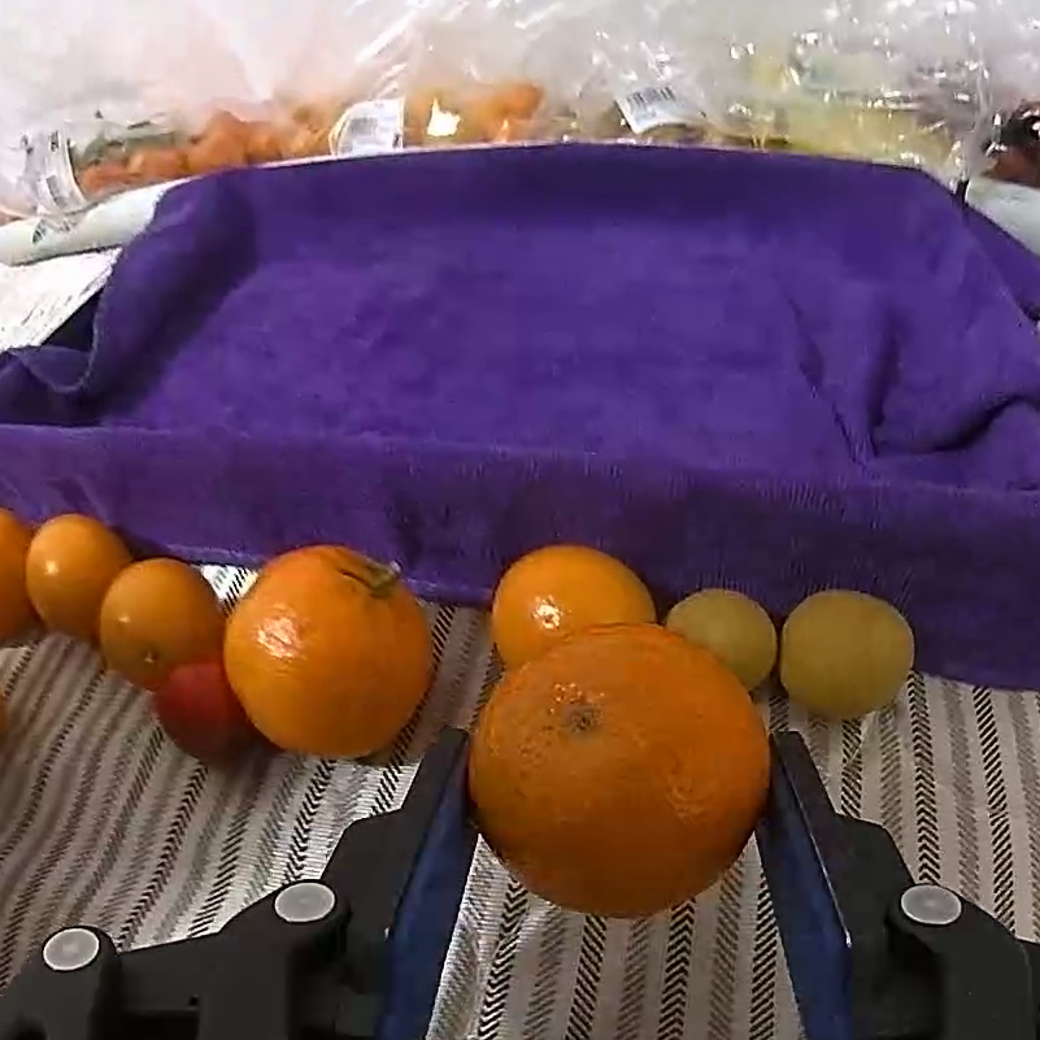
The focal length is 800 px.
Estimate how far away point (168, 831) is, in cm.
15.1
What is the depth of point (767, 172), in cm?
29.7
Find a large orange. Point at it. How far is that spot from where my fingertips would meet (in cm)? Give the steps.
Where the fingertips would meet: pixel (624, 771), depth ≈ 12.9 cm
Large orange: pixel (619, 769), depth ≈ 9.5 cm
Forward = object depth - fingertip depth = 9.5 - 12.9 = -3.4 cm
Right of the fingertips ≈ -0.1 cm
Down from the fingertips ≈ -1.0 cm
Total distance = √(forward² + right² + down²) = √((-3.4)² + (-0.1)² + (-1.0)²) = 3.5 cm
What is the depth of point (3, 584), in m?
0.179
